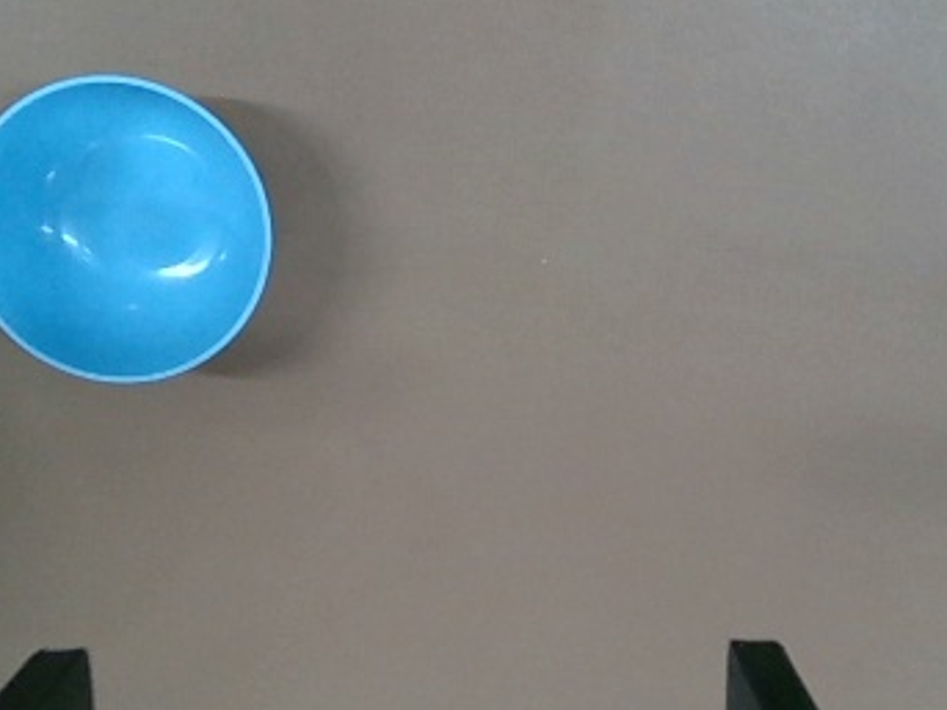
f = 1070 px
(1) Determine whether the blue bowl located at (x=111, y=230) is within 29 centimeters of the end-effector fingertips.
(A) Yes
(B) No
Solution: (B)
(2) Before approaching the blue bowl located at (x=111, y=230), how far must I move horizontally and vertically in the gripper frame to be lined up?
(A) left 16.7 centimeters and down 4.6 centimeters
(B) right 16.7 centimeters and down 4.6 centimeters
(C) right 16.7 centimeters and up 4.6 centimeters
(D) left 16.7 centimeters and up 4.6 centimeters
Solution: (D)
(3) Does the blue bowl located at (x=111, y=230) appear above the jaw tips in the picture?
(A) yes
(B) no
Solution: (A)
